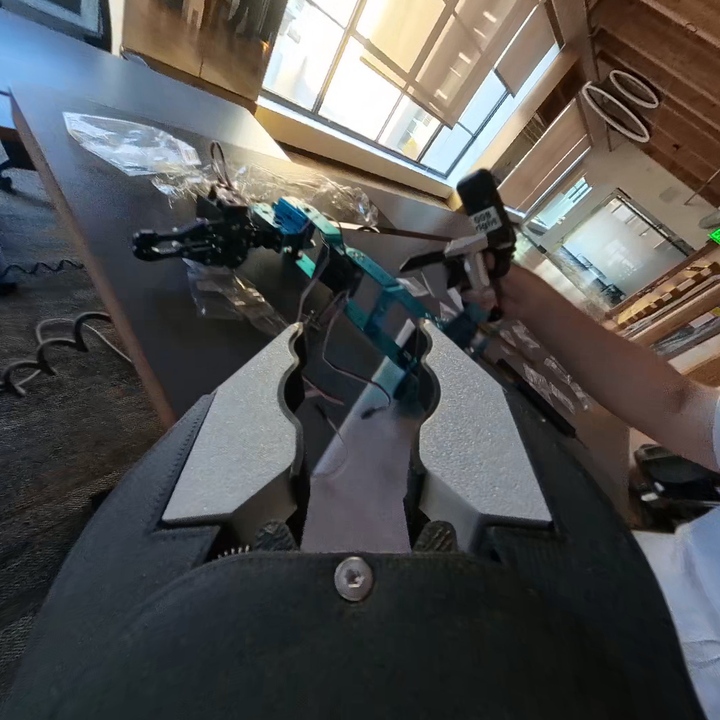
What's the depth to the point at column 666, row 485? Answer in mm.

2523 mm.

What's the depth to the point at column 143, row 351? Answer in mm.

223 mm.

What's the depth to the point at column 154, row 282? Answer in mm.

260 mm.

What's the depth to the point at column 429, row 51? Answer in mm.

3919 mm.

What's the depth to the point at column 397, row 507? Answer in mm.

251 mm.

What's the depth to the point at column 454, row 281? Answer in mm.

432 mm.

